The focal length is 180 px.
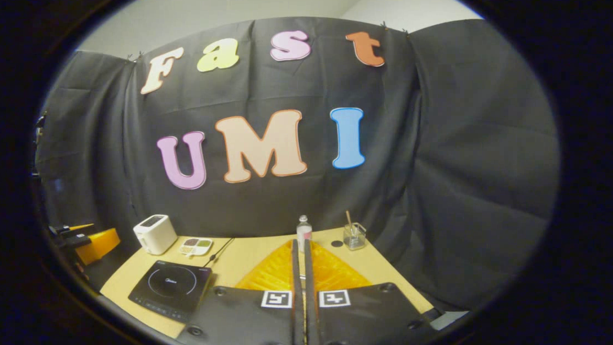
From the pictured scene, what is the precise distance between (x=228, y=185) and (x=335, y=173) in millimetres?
488

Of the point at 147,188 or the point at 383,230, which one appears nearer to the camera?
the point at 147,188

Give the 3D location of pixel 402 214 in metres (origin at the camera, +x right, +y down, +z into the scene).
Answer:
(0.571, 0.283, 0.911)

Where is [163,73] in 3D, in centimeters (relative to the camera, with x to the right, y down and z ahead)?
(-75.8, -60.2, 56.3)

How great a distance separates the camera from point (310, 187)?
0.796 m

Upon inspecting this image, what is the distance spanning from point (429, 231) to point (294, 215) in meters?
0.742

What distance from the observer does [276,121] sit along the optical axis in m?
0.706

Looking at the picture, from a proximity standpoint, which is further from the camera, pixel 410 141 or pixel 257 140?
pixel 410 141

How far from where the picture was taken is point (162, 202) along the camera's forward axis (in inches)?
27.45

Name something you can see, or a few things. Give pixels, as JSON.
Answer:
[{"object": "cooktop", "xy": [171, 288]}]

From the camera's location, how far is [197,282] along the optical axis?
0.391 meters

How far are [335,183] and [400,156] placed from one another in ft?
1.306

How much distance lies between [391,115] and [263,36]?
2.623 feet

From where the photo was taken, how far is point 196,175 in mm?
698

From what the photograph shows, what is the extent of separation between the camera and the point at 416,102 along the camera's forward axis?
0.781 meters

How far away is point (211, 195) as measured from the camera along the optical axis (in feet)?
2.404

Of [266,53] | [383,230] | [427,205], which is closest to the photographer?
[266,53]

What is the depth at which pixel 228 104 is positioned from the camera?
661 millimetres
